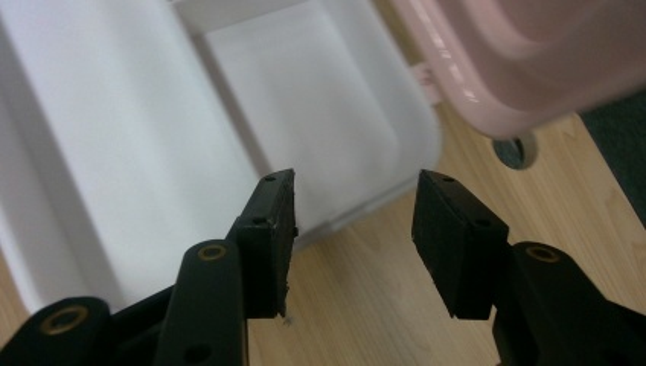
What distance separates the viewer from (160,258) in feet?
0.745

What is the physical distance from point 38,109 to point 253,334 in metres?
0.218

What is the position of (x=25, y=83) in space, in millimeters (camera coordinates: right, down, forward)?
(-209, -70, 232)

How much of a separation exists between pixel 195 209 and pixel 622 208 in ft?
1.273

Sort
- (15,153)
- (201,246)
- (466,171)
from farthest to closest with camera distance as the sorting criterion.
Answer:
(466,171) > (15,153) > (201,246)

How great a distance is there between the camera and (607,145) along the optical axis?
113.1 centimetres

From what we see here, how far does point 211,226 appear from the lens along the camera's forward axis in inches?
9.36

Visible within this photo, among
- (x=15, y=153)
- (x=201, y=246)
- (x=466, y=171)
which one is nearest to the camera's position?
(x=201, y=246)

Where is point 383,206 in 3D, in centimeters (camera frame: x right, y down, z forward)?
(4.9, 1.9, 26.8)

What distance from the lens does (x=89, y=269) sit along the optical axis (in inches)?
8.54

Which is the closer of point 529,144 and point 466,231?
point 466,231

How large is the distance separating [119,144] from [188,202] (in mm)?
64

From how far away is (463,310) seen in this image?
0.256 ft

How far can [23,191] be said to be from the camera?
21.8cm

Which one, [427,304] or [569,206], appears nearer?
[427,304]

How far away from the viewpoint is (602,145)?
1.127 m

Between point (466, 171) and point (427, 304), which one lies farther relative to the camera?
point (466, 171)

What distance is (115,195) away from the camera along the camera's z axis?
0.229 m

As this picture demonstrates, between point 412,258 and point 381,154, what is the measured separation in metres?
0.087

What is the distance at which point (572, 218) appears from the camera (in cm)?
30.4

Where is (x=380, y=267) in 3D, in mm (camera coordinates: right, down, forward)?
(45, 66, 258)

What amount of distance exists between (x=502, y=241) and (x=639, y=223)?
36.2 centimetres
